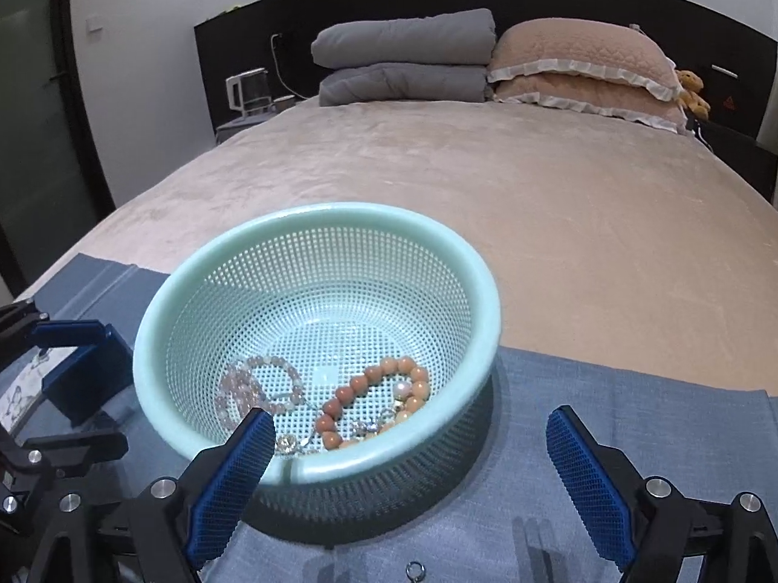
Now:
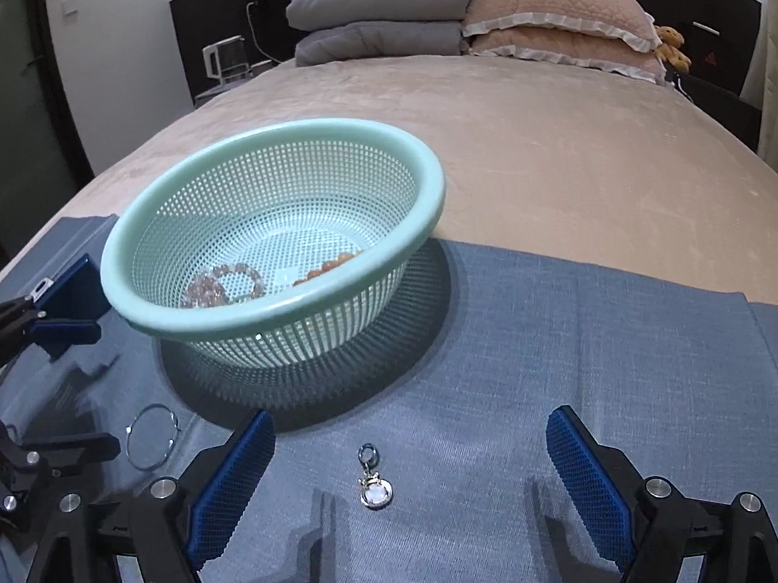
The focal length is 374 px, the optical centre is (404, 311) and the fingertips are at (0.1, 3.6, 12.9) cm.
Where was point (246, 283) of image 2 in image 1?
[283, 379]
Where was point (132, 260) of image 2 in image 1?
[165, 356]
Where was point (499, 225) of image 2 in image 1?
[540, 326]
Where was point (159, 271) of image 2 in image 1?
[192, 363]
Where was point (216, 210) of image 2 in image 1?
[252, 288]
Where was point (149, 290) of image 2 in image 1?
[182, 388]
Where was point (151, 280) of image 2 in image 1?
[185, 375]
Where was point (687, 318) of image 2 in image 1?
[713, 425]
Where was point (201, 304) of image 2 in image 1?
[236, 401]
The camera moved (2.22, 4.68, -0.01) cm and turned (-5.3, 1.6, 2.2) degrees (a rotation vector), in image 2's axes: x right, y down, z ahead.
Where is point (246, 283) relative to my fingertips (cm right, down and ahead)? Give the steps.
Match in image 1: (283, 379)
Lens distortion: too large to triangulate
Depth by eye ≈ 24.3 cm
Right of the camera ≈ -11.0 cm
Down from the camera ≈ -2.0 cm
From the fingertips = (right, down, depth) − fingertips = (-11.0, -2.0, 24.3) − (0.1, 3.6, 12.9) = (-11.1, -5.6, 11.4) cm
Between the fingers? no
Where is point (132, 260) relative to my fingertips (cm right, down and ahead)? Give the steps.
Match in image 1: (165, 356)
Lens distortion: too large to triangulate
Depth by eye ≈ 17.7 cm
Right of the camera ≈ -16.2 cm
Down from the camera ≈ -3.0 cm
From the fingertips = (right, down, depth) − fingertips = (-16.2, -3.0, 17.7) − (0.1, 3.6, 12.9) = (-16.3, -6.6, 4.8) cm
Between the fingers? no
